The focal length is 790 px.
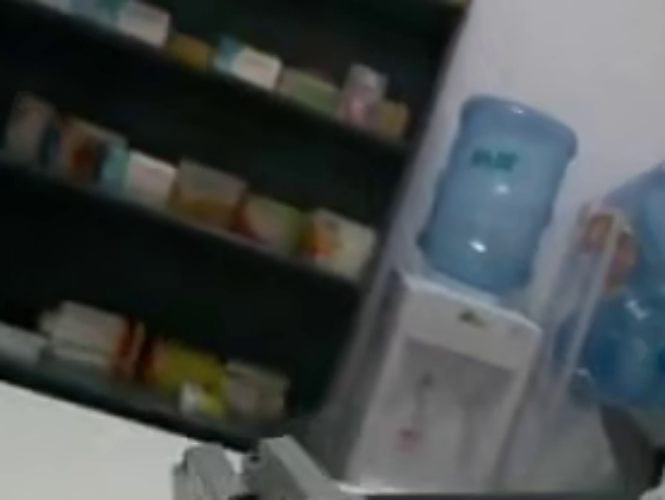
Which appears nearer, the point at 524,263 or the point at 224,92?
the point at 524,263

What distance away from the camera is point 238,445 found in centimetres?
163.8

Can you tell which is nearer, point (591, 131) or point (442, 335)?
point (442, 335)

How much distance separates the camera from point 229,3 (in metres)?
1.872

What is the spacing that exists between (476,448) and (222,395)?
0.574m

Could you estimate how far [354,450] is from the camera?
1.604 m

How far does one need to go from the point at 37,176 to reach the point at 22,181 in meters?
0.241

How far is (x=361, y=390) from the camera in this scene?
5.451 ft

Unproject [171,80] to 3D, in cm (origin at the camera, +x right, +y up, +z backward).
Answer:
(-36.6, 39.4, -189.6)

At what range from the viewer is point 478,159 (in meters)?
1.630

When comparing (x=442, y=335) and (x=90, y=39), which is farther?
(x=90, y=39)

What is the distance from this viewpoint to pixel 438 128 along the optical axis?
1.934 metres

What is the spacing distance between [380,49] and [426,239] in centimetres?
50.1

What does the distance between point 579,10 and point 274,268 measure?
99.1 centimetres

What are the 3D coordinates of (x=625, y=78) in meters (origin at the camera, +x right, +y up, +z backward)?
(0.748, 0.439, -1.924)

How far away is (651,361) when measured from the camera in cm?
153.9

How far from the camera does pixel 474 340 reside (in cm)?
157.6

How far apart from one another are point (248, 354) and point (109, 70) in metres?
0.733

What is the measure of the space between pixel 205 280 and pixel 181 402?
1.096 ft

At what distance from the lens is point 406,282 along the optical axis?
64.03 inches

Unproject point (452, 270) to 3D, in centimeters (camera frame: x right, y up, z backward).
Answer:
(26.0, -4.3, -167.1)
